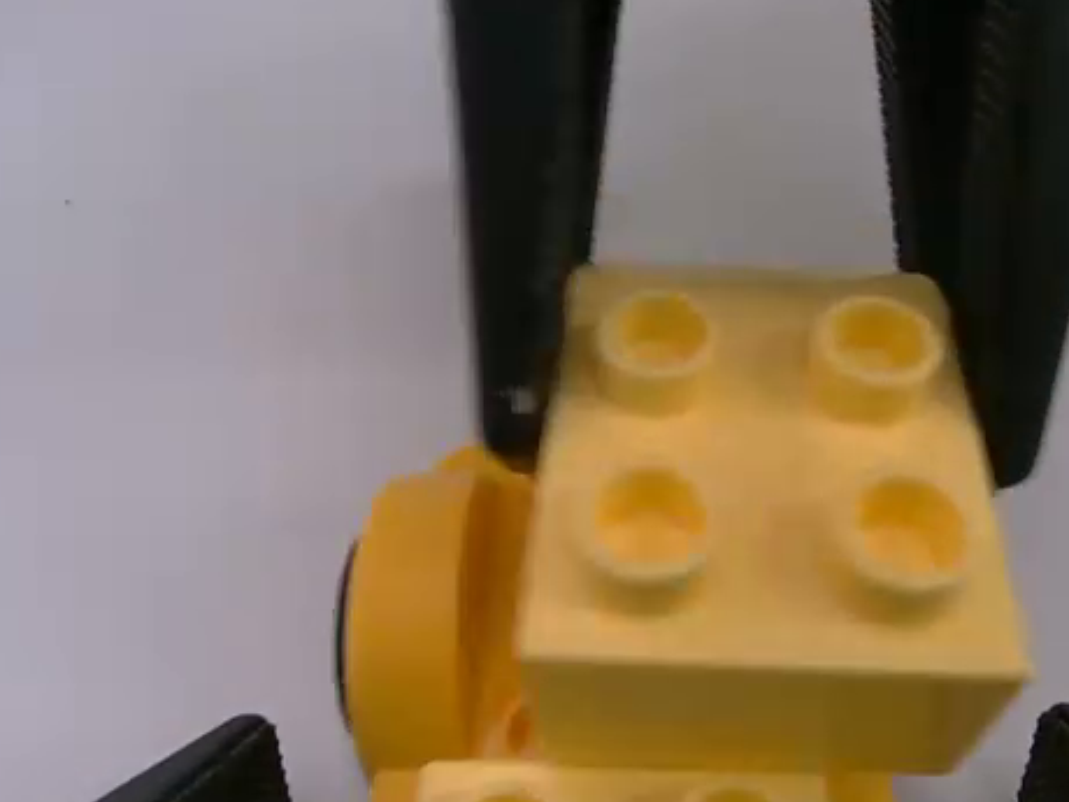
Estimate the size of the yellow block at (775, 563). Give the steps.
True size: about 4.0 cm
Endpoints: (771, 765), (781, 274)
Size in pixels = sqrt((781 - 771)^2 + (765 - 274)^2) = 491 px
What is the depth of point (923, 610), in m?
0.06
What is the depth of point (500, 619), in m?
0.10
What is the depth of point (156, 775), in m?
0.08
